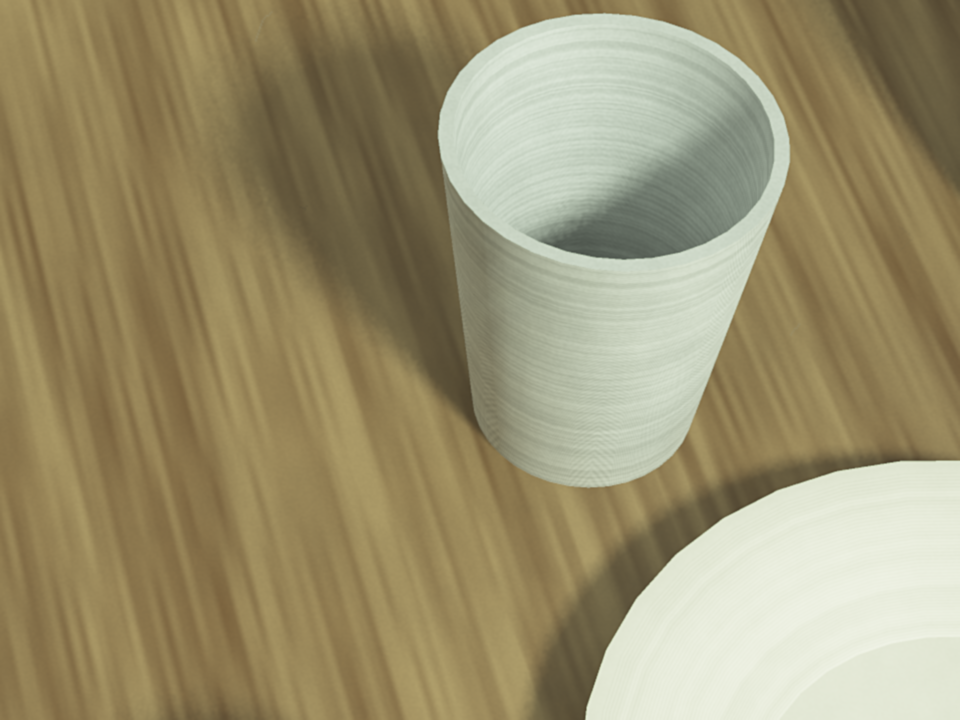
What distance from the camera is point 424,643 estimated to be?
1.992 feet

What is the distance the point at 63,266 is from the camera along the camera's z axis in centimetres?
66.8

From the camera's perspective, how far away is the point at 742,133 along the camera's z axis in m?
0.602

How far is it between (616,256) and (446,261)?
0.047 m

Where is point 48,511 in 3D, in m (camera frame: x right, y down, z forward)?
(-0.094, 0.033, 0.624)

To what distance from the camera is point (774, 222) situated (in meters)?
0.687

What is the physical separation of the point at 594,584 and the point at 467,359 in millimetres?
58

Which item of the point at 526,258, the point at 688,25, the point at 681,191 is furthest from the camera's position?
the point at 688,25

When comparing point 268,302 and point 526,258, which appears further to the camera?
point 268,302

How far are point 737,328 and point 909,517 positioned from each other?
0.072m

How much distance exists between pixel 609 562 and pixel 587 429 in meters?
0.031

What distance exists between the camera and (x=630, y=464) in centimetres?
62.9

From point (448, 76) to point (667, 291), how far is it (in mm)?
159

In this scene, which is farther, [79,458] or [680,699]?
[79,458]

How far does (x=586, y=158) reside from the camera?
2.065ft

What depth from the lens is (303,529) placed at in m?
0.624

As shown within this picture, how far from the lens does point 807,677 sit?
600 millimetres

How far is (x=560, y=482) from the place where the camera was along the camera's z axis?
0.634 m

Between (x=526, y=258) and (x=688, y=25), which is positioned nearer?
(x=526, y=258)

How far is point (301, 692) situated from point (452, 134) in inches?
4.73

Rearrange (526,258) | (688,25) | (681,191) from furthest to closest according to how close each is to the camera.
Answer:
(688,25) → (681,191) → (526,258)

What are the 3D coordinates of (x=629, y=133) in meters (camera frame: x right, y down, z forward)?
(0.032, -0.049, 0.624)

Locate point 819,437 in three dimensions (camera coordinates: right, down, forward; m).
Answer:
(0.076, 0.017, 0.646)
